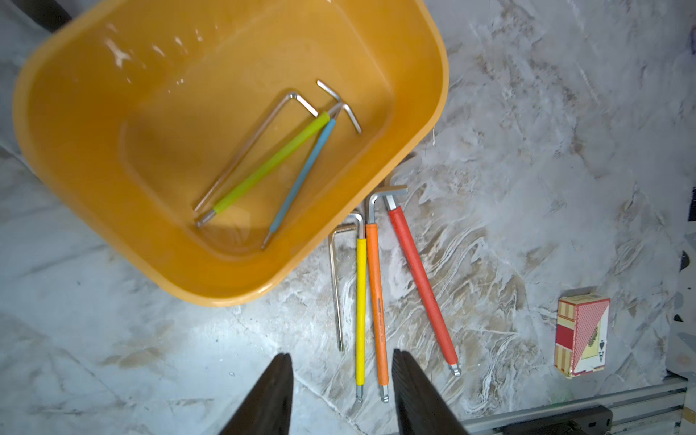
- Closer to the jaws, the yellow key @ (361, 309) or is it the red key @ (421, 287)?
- The yellow key
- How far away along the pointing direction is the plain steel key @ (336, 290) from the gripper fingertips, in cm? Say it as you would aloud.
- Twelve centimetres
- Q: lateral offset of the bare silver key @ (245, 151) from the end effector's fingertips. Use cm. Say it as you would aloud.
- Left: eight centimetres
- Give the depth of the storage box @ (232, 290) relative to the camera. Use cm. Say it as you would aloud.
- Sixteen centimetres
